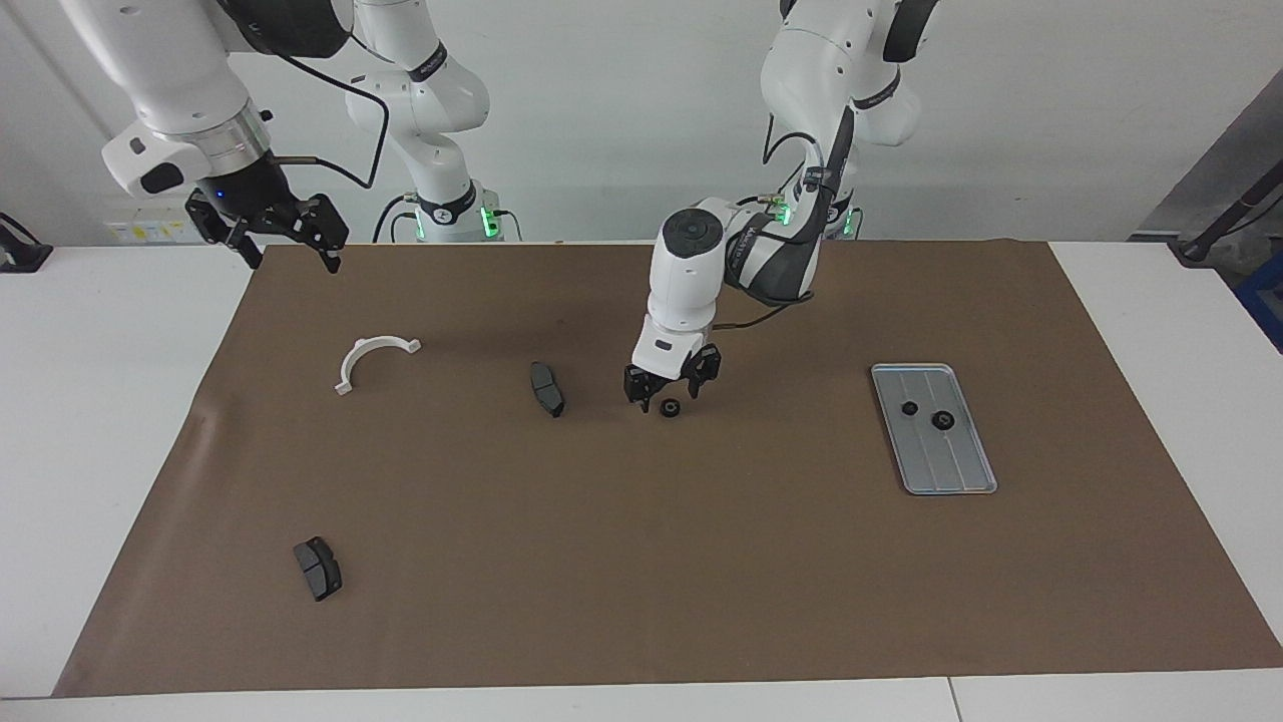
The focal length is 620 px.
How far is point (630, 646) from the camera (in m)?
0.804
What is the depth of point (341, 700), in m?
0.765
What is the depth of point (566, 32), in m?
1.521
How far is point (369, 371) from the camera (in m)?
1.051
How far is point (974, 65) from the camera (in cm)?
163.5
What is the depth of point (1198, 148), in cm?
190.0
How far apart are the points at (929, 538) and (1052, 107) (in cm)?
149.7
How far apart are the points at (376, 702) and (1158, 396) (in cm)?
130.4
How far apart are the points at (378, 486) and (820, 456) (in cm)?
68.1
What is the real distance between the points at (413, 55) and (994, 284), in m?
1.137
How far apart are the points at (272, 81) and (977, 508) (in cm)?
184.7
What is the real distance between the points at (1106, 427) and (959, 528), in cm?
34.8
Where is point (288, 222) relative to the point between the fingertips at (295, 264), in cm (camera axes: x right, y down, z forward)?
3.5, -3.2, -7.5
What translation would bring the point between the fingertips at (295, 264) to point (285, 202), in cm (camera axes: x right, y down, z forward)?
4.3, -4.9, -9.4
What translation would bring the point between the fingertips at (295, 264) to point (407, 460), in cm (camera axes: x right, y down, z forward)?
4.4, 26.8, 23.1
